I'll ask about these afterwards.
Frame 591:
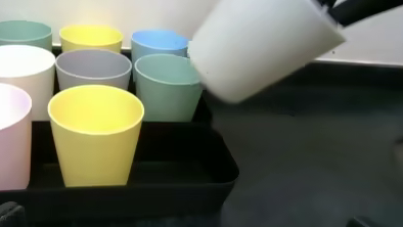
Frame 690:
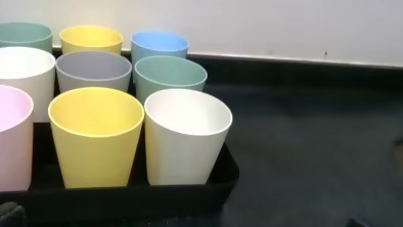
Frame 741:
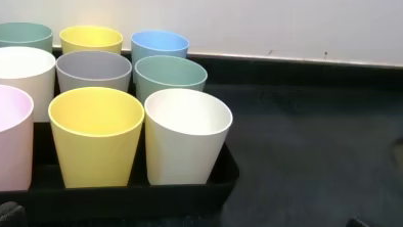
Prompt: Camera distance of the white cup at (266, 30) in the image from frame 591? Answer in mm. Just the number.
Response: 174

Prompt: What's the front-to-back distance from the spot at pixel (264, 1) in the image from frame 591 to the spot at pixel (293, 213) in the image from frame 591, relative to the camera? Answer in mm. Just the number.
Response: 149

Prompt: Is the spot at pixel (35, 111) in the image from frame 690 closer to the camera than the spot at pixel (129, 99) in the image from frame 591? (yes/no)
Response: No

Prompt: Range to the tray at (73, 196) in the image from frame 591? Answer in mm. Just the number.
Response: 245

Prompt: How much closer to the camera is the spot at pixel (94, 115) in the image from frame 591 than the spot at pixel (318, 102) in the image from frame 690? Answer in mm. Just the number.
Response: 263

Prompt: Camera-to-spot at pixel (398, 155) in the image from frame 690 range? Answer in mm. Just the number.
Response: 455

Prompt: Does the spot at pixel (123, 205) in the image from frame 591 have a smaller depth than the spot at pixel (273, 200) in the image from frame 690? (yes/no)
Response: Yes

